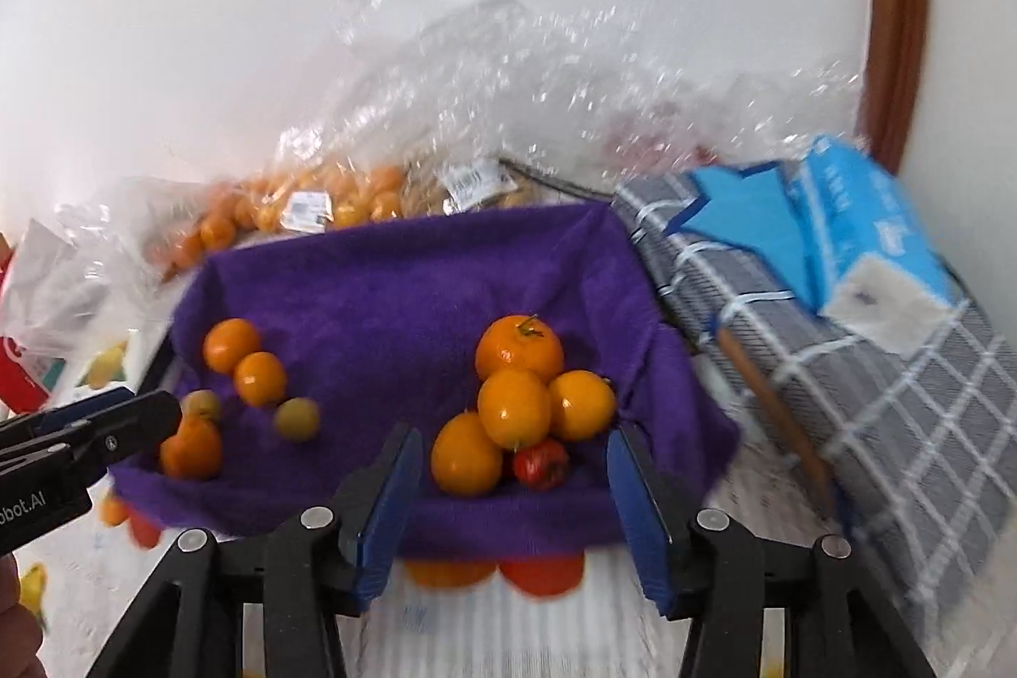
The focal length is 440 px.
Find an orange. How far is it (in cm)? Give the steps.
Pixel: (514, 408)
Edges: (502, 371), (528, 448)
Apparent span = sqrt((528 - 502)^2 + (448 - 371)^2) = 81 px
Actual span: about 3.5 cm
Distance = focal length * actual span / apparent span = 440 * 3.5 / 81 = 19.0 cm
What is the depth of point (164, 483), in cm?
15.9
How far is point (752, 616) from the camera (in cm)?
4.9
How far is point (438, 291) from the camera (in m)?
0.288
